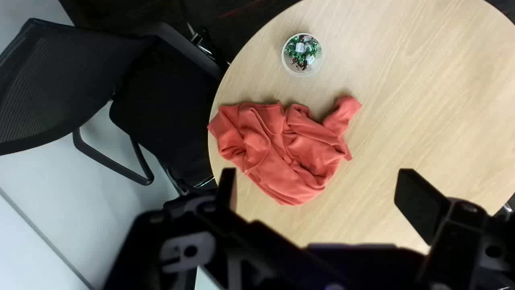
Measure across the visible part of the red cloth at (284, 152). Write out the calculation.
True span: about 34.6 cm
Edge pixels: (222, 157), (348, 148)
Apparent span = sqrt((348 - 222)^2 + (157 - 148)^2) = 126 px
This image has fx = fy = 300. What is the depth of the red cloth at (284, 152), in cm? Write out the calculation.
Distance = focal length * true span / apparent span = 300 * 34.6 / 126 = 82.4 cm
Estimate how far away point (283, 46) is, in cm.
74.7
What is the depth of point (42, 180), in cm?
102.0
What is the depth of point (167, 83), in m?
1.094
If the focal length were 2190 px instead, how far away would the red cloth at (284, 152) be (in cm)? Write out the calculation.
Distance = focal length * true span / apparent span = 2190 * 34.6 / 126 = 601.4 cm
